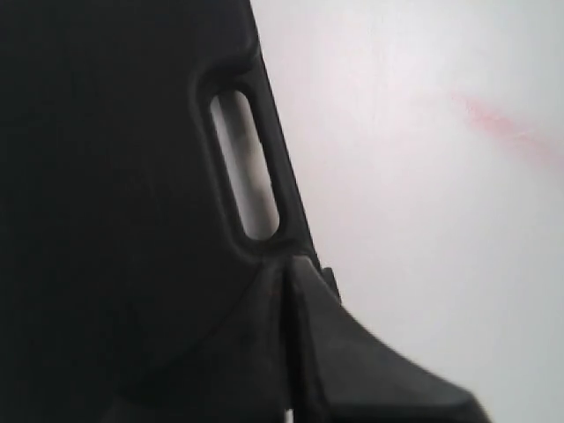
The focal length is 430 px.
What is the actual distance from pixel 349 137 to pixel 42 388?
0.23 metres

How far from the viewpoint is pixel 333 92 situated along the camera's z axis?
0.961ft

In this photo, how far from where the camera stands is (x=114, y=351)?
22.0 centimetres

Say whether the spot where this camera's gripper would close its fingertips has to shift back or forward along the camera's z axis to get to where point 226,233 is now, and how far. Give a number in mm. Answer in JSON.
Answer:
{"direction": "forward", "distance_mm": 106}

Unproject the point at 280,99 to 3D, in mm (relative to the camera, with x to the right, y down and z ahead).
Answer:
(0, -62, 288)

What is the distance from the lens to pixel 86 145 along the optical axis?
22.2cm

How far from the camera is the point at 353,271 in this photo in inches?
11.55

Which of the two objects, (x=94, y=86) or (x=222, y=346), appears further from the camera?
(x=94, y=86)

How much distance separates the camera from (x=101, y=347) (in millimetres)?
220

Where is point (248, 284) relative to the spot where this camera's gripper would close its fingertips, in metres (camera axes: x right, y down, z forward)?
(-0.018, 0.016, 0.106)

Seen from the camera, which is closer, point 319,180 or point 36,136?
point 36,136

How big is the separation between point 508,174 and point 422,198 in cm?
6.5

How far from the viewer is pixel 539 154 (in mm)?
309

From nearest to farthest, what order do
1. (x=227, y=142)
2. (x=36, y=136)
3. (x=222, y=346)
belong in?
(x=222, y=346), (x=36, y=136), (x=227, y=142)

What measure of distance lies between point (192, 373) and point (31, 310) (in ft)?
0.63

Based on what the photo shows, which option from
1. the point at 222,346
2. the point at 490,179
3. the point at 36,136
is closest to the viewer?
the point at 222,346

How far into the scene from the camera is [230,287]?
22.4cm

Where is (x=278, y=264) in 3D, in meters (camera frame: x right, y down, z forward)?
(0.000, 0.019, 0.112)

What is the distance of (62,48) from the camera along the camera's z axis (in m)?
0.22

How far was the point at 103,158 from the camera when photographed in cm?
22.3

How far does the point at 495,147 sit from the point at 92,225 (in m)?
0.27

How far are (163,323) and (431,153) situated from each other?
20.4 cm

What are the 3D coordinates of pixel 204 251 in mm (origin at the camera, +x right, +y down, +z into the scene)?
(-39, 31, 224)

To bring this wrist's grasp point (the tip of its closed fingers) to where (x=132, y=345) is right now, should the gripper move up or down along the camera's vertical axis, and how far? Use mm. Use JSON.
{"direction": "down", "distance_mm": 46}

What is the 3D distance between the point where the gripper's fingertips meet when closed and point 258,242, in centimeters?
11.0

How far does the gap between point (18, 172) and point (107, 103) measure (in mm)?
56

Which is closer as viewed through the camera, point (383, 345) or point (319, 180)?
point (383, 345)
